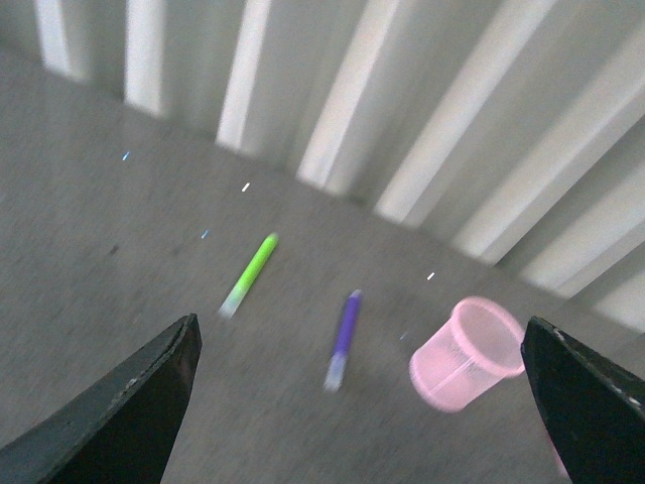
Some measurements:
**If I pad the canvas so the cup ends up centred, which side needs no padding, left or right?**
left

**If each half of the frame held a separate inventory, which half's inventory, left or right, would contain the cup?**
right

